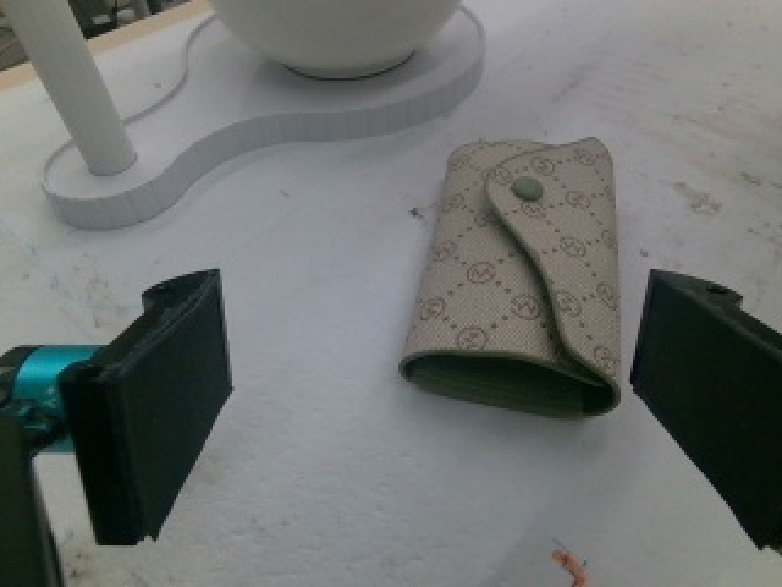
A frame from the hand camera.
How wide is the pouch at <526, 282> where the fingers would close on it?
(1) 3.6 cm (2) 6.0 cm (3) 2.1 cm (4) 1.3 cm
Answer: (2) 6.0 cm
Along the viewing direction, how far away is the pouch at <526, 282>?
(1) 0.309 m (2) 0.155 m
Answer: (2) 0.155 m
